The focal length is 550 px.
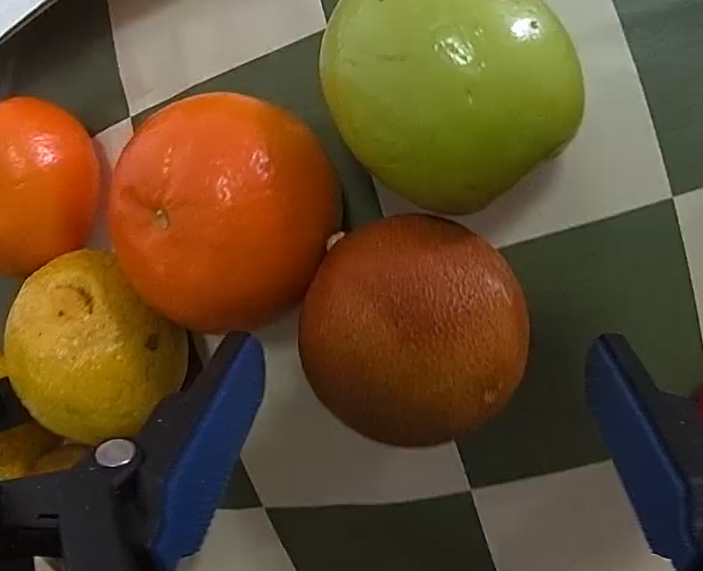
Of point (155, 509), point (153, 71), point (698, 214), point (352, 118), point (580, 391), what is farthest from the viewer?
point (153, 71)

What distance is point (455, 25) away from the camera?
0.299ft

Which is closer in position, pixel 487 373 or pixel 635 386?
pixel 635 386

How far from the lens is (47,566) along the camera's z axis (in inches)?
10.74

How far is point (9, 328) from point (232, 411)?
90mm

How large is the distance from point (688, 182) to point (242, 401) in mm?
123

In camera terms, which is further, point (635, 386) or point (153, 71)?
point (153, 71)

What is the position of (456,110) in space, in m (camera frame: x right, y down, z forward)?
(0.019, -0.031, 0.095)

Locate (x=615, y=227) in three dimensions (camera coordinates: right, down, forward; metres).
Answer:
(0.070, -0.014, 0.135)

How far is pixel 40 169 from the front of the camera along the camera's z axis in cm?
15.0

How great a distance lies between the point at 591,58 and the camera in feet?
0.41

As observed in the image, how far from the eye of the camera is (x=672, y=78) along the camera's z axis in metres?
0.12

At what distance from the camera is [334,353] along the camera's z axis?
4.69 inches

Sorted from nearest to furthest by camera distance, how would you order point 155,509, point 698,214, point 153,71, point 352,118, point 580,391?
point 155,509
point 352,118
point 698,214
point 580,391
point 153,71

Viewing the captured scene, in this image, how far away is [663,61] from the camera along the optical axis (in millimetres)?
120

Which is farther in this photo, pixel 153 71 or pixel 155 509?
pixel 153 71

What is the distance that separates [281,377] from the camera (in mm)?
178

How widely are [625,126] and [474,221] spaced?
0.05 m

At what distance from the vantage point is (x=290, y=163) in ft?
0.41

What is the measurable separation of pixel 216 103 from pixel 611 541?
17.9cm

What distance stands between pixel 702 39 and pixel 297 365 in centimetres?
15.4

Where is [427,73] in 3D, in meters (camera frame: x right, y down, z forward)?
(0.013, -0.038, 0.094)

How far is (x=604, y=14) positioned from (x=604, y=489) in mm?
142
